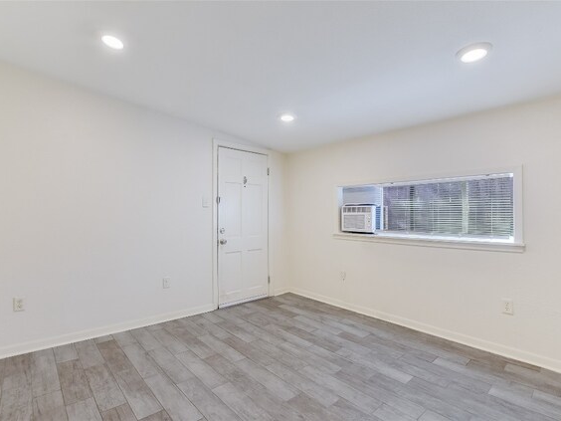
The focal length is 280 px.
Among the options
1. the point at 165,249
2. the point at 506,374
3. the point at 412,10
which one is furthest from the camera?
the point at 165,249

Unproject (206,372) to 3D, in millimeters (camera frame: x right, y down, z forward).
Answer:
(-573, 1243, 2135)

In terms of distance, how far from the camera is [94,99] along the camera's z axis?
2.77 m

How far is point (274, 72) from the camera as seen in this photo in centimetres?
218

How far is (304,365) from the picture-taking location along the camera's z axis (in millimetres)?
2267

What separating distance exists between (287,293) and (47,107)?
145 inches

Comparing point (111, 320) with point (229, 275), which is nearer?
point (111, 320)

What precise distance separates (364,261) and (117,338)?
2794 mm

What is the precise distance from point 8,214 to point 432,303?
400 cm

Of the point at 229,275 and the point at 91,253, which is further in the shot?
the point at 229,275

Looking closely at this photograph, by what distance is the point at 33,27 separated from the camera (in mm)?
1908

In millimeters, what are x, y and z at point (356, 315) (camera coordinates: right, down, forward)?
(892, 1250, 3394)

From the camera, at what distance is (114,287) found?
2830mm

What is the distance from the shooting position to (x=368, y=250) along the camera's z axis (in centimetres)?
344

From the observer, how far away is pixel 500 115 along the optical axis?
2.52m

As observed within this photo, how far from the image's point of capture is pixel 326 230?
12.8 feet

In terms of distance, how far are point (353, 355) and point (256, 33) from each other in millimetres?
2569

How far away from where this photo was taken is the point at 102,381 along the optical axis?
198 cm

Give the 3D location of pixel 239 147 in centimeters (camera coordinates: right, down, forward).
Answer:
(-57, -85, 382)

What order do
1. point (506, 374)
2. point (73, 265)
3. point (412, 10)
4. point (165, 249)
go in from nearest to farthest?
point (412, 10)
point (506, 374)
point (73, 265)
point (165, 249)

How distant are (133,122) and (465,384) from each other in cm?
375

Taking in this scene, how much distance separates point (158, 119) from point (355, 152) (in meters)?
2.38

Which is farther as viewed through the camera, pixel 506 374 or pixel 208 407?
pixel 506 374
